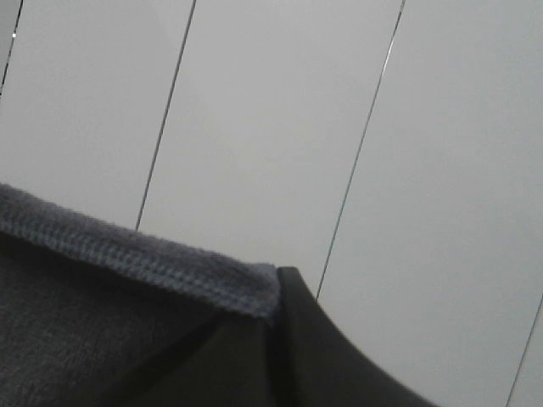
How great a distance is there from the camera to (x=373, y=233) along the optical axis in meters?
0.540

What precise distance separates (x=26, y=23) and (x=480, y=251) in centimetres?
62.4

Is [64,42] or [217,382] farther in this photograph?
[64,42]

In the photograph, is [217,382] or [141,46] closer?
[217,382]

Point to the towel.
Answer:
(102, 314)

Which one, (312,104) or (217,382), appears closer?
(217,382)

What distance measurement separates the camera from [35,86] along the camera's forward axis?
0.525 metres

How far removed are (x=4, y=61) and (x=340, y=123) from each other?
0.416m

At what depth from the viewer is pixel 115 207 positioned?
544 mm

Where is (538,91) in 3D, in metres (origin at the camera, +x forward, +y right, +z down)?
(0.521, 0.324, -0.118)

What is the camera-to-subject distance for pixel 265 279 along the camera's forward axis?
107 mm

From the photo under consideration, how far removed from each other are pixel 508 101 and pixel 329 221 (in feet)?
0.860

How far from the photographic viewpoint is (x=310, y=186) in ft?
1.785

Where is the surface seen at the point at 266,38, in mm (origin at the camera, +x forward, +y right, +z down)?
(526, -6, -186)

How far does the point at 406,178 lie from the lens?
1.749ft

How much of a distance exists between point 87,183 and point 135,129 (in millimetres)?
92

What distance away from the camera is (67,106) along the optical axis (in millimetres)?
528

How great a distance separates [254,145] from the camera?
541 mm
